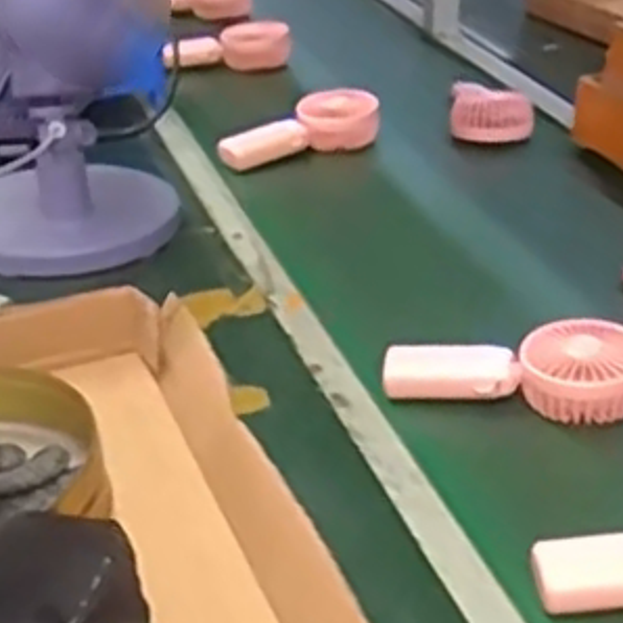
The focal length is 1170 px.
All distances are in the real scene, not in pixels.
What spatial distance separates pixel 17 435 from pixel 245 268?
29.2cm

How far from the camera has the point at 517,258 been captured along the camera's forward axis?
1.232 metres

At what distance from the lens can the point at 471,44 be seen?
5.116 ft

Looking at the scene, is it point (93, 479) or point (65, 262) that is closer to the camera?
point (93, 479)

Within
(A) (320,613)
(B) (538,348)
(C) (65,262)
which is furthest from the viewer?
(C) (65,262)

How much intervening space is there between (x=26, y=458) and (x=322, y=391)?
0.212m

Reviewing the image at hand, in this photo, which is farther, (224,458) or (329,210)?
(329,210)

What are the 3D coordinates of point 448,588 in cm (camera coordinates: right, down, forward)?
(7.7, 15.7, 65.2)

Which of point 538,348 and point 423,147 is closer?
point 538,348

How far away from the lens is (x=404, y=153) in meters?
1.266

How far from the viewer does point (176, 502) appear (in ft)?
2.323

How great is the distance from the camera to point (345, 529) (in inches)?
26.99

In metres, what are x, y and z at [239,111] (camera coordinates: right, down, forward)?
(-0.089, -0.246, 1.460)

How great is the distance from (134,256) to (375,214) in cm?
32.4

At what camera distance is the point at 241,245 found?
1039 mm

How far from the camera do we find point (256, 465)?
0.699m

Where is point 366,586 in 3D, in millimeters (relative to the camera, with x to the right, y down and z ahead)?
(31, 152, 640)

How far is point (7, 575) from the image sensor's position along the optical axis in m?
0.565

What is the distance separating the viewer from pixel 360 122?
4.110ft

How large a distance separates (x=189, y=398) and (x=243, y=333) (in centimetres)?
13.1

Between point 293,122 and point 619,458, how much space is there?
583 mm

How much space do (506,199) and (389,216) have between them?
0.417 ft

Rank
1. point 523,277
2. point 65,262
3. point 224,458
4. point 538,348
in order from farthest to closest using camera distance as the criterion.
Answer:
1. point 523,277
2. point 65,262
3. point 538,348
4. point 224,458
